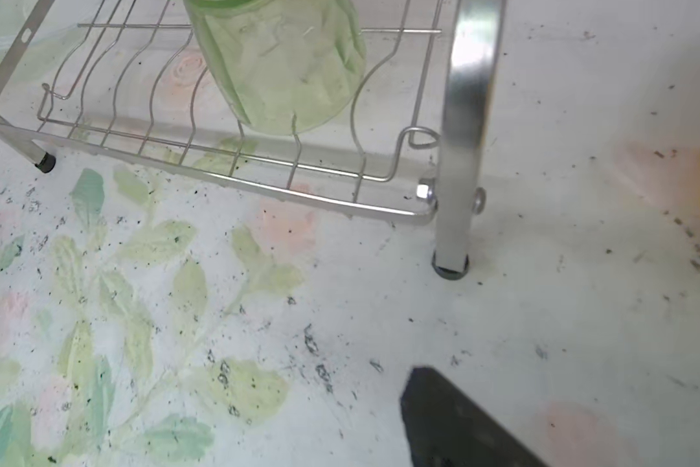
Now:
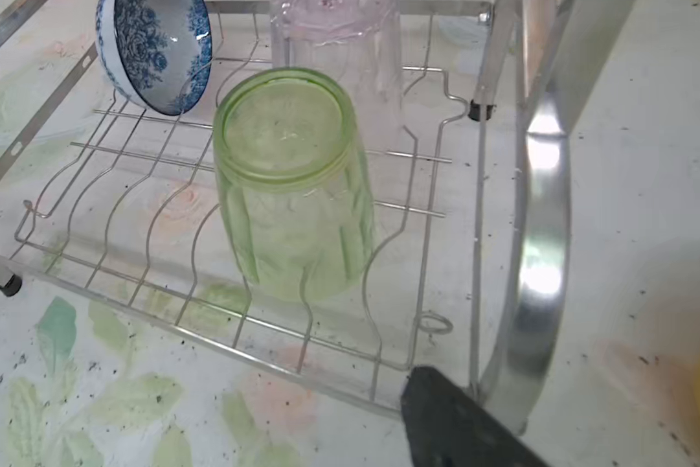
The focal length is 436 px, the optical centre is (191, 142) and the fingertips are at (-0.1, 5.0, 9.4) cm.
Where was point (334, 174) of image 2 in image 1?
out of view
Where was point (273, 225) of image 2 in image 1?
[241, 51]
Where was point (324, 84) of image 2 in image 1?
out of view
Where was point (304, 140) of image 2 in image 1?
out of view
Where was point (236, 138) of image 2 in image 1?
out of view
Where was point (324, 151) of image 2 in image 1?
out of view
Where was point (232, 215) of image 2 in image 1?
[207, 51]
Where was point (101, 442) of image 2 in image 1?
[131, 277]
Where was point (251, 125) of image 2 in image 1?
out of view
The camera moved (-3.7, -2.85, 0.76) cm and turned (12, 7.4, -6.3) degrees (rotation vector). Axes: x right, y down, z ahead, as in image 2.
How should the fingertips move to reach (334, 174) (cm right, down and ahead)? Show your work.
Same point in image 1: out of view, so can't triangulate
Depth by eye ≈ 17.4 cm
Right of the camera = (x - centre x) · depth / focal length = (334 - 191) · 17.4 / 436 = 5.7 cm
Down from the camera = (y - centre y) · depth / focal length = (174 - 142) · 17.4 / 436 = 1.3 cm
From the fingertips = (right, down, depth) - fingertips = (5.7, 1.3, 17.4) - (-0.1, 5.0, 9.4) = (5.8, -3.7, 8.0) cm
Would closing now pinch that exact spot? no
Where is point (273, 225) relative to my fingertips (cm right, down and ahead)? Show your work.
Same point in image 1: (241, 51)
Lens distortion: small
With the camera's turn undone = (241, 51) rotated by (-12, -7.4, 6.3) degrees = (188, 147)
Disparity in x = 188 - 273 = -85 px
Pixels from centre = 188 - 191 = -3 px
Depth = (focal length · move right - pixels from centre · move ahead) / disparity = (436 · (-3.7) - (-3) · 0.76) / (-85) = (-1613.2 - (-2.28)) / (-85) = -1610.92 / (-85) = 19.0 cm
Right of the camera ≈ 3.6 cm
Down from the camera ≈ 3.4 cm
From the fingertips = (right, down, depth) - fingertips = (3.6, 3.4, 19.0) - (-0.1, 5.0, 9.4) = (3.7, -1.6, 9.6) cm
Would closing now pinch that exact spot? no
